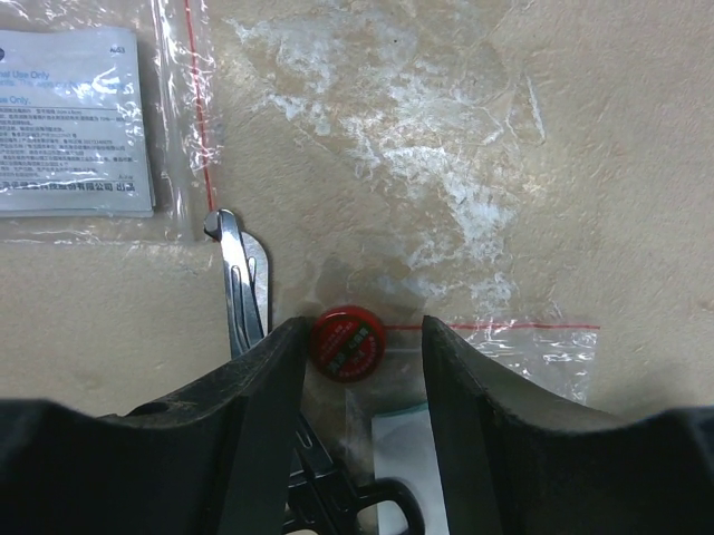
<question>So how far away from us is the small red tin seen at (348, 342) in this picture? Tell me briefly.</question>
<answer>Roughly 147 millimeters.</answer>
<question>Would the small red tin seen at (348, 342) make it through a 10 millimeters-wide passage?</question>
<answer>no</answer>
